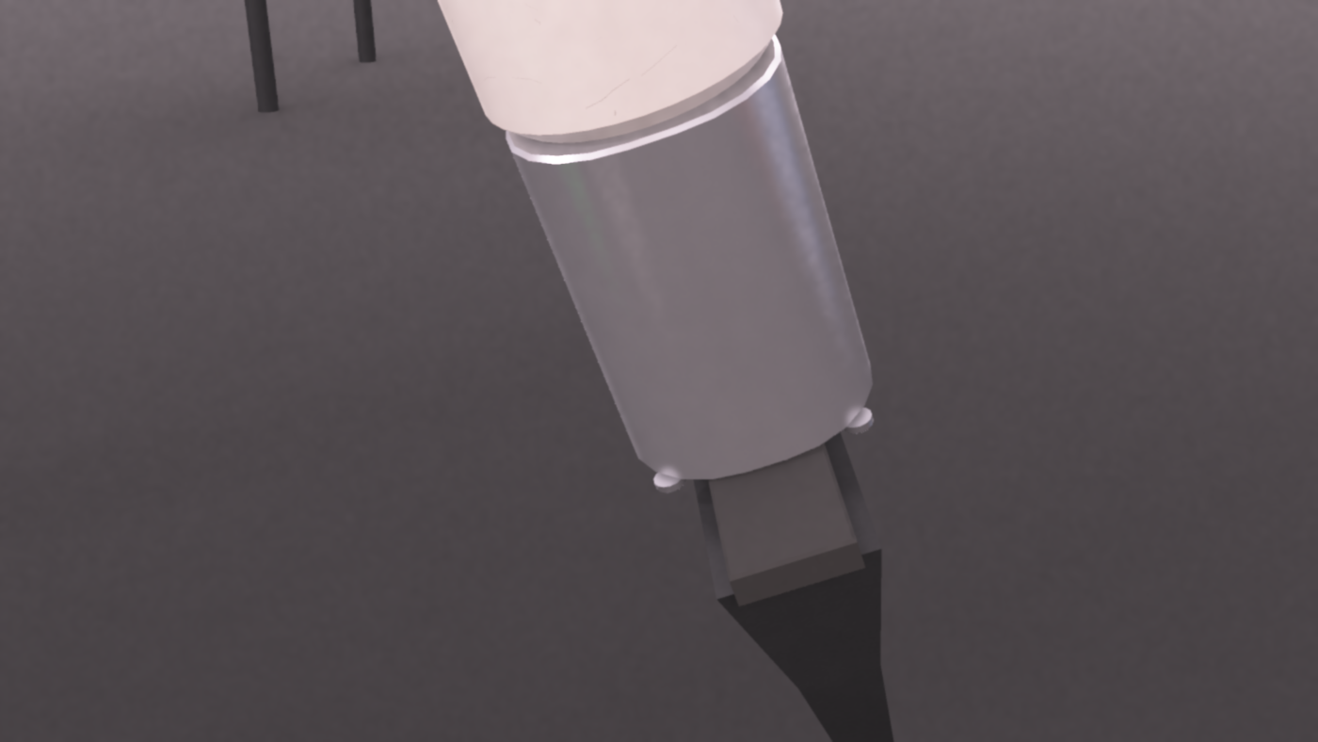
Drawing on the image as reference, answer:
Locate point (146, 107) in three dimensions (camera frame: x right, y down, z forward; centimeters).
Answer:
(-70.9, -36.4, 196.0)

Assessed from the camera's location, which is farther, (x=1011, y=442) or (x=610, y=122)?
(x=1011, y=442)

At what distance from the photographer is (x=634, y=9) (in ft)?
0.576

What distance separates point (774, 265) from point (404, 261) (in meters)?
1.126

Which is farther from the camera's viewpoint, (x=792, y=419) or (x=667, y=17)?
(x=792, y=419)

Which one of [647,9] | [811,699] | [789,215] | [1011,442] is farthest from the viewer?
[1011,442]

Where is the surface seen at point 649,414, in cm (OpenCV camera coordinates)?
(-0.1, 0.7, 21.3)

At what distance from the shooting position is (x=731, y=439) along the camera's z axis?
21.2cm

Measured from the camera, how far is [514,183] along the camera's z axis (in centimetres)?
154.6

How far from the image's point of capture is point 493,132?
1.780 metres

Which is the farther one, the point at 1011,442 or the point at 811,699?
the point at 1011,442

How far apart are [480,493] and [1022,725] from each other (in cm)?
36.1

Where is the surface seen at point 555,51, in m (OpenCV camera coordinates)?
(-0.013, -0.040, 0.179)

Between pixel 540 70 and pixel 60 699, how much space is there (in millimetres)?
591

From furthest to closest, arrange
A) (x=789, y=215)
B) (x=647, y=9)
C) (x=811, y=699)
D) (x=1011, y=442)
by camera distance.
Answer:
1. (x=1011, y=442)
2. (x=811, y=699)
3. (x=789, y=215)
4. (x=647, y=9)

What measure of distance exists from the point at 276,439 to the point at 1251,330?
0.732 meters

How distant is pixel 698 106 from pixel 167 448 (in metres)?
0.814

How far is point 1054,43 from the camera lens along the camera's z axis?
2.314 metres

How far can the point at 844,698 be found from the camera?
9.57 inches

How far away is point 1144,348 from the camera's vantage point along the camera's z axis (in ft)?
3.482

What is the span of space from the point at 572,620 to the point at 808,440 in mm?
531

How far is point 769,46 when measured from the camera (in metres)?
0.196

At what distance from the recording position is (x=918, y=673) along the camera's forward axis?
67.8cm
